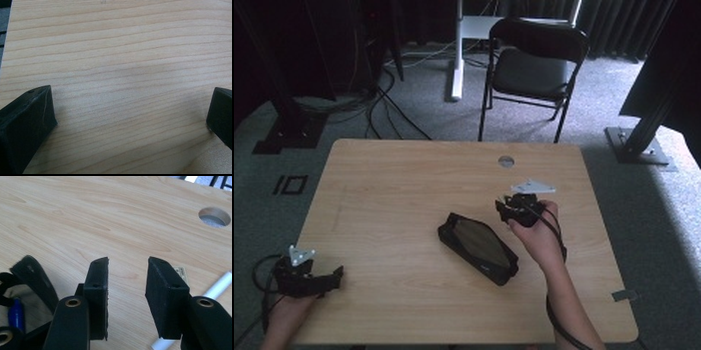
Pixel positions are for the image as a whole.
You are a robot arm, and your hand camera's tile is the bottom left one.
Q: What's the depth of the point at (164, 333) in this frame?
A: About 8.0cm.
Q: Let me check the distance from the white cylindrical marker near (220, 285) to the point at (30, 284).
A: About 20.9cm, straight-line.
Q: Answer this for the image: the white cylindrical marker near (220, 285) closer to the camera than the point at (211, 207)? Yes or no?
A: Yes
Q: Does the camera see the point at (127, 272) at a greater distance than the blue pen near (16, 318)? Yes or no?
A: Yes
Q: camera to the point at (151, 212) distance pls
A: The depth is 32.2cm.
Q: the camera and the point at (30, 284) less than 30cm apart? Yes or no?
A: Yes
